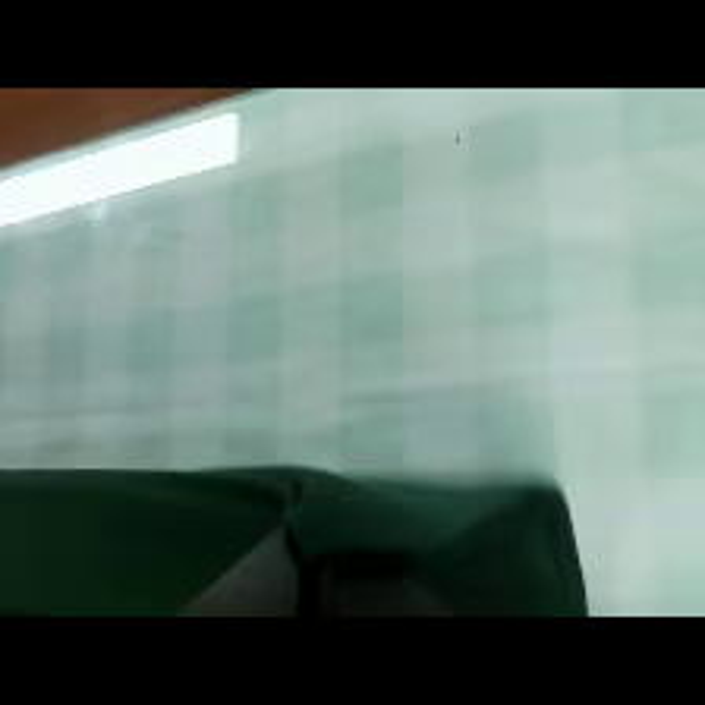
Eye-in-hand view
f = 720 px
depth to the surface at [221, 136] - 498 mm
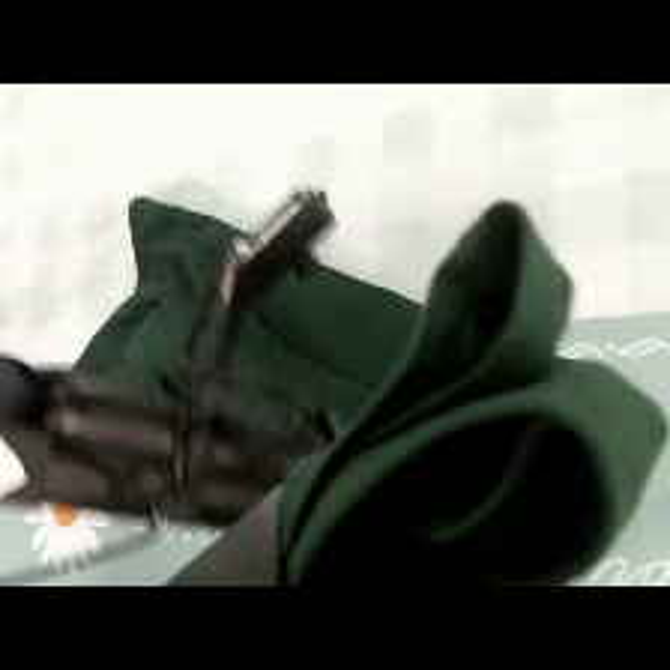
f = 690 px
depth to the surface at [225, 109] - 584 mm
